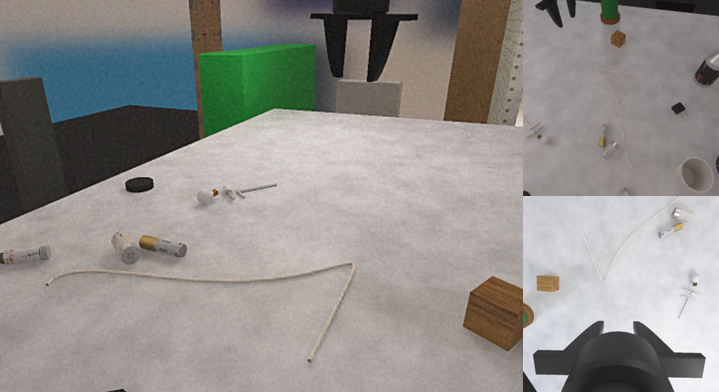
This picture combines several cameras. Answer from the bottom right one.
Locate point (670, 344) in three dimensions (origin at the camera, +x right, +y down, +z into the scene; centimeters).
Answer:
(18.2, 18.9, 41.2)

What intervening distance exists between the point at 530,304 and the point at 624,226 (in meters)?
0.389

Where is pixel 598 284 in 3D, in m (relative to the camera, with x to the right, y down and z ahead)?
(-0.075, -0.030, 0.351)

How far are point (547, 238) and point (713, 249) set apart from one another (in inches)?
19.89

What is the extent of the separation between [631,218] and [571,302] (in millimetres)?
316

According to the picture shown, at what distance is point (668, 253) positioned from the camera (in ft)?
1.126

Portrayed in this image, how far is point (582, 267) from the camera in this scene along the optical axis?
33.7 centimetres

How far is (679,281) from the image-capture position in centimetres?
36.4

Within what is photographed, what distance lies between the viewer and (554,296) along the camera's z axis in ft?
1.150

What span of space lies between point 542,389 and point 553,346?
0.209 m

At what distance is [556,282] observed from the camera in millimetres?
326

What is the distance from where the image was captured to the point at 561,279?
1.118 feet

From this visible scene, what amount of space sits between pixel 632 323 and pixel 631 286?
0.434 feet

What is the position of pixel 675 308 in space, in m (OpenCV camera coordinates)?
(0.188, 0.051, 0.383)

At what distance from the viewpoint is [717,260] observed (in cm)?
35.7

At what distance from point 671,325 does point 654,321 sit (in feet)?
0.212

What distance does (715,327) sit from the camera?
40.7 centimetres

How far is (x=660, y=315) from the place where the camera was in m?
0.386
